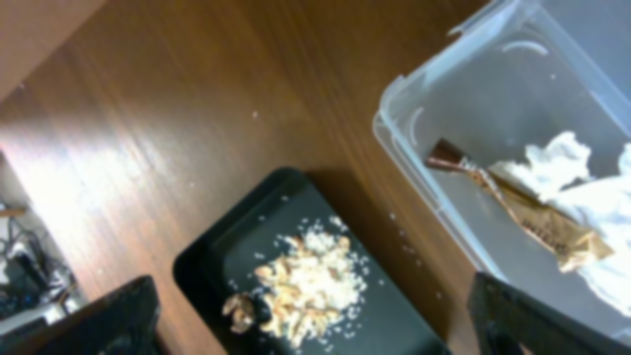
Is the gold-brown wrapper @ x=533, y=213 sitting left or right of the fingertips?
right
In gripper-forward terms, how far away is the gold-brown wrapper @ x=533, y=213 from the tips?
0.168 m
